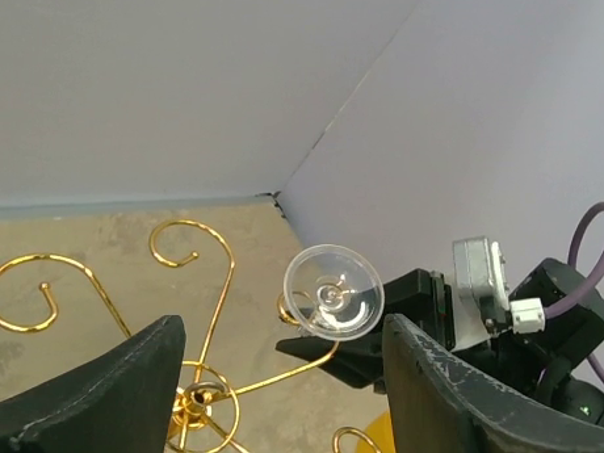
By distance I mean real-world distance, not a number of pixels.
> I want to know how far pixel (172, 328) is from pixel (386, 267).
0.785 m
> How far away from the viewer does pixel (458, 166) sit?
0.788 m
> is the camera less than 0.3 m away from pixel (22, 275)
no
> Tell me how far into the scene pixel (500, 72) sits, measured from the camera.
0.731 m
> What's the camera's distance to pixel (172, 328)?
0.133 m
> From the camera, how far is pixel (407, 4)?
0.803 m
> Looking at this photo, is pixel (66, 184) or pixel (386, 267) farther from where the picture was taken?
pixel (386, 267)
